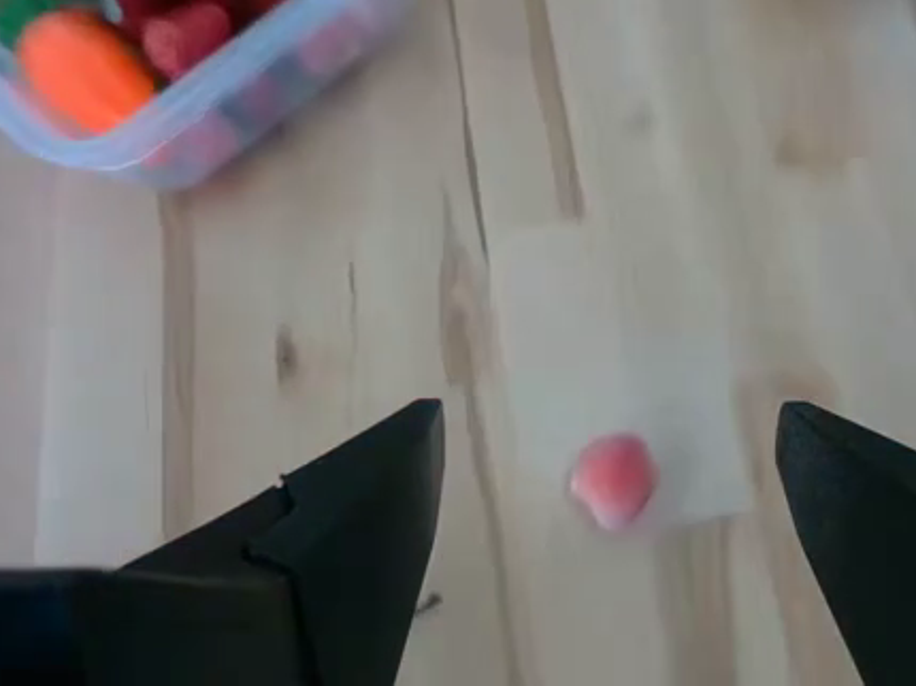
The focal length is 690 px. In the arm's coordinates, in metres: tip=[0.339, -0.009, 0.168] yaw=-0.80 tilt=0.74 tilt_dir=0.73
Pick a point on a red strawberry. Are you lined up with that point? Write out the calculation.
Red strawberry: pixel (184, 35)
Where the gripper would land if lowered vertically: (563, 522)
Offset right in the image ≈ -0.155 m
Offset up in the image ≈ 0.181 m
Image right, in the arm's axes = (cos(yaw), sin(yaw)) = (cos(-0.80), sin(-0.80)) = (0.697, -0.717)
Image up, in the arm's axes = (-sin(yaw), cos(yaw)) = (0.717, 0.697)
Move = offset right * image right + offset up * image up = -0.155 * (0.697, -0.717) + 0.181 * (0.717, 0.697) = (0.022, 0.237) m
New position = tip + move = (0.339, -0.009) + (0.022, 0.237) = (0.361, 0.228) m
Distance to move = sqrt(0.022^2 + 0.237^2) = 0.238 m
Lined up (within 0.02 m)? 0.238 >= 0.02, so no
